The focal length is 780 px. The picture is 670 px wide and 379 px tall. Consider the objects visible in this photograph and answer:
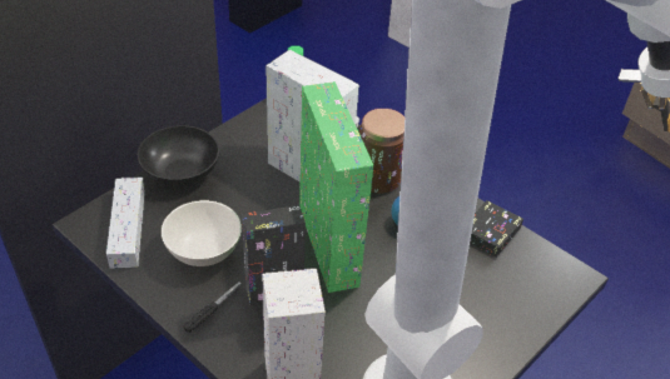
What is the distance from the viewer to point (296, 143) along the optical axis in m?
1.437

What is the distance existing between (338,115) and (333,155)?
9.3cm

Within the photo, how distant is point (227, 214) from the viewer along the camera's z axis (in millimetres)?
1368

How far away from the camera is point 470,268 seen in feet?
4.465

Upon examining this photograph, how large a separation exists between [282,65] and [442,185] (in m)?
0.665

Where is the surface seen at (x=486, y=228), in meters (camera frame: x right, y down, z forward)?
(0.269, 0.069, 1.396)

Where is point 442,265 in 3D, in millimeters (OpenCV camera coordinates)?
(120, 85, 869)

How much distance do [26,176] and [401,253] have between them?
3.447 feet

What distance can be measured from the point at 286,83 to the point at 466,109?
69.8 centimetres

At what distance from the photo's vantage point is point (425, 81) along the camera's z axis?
693 millimetres

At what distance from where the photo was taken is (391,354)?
105.3 centimetres

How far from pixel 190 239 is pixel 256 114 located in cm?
37.5

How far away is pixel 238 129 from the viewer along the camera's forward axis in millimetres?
1601

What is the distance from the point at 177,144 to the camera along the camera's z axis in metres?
1.530

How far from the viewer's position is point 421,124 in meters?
0.729

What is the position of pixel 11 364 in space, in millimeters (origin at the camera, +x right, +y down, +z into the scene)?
(-952, 516, 2235)

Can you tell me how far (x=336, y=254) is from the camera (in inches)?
48.86
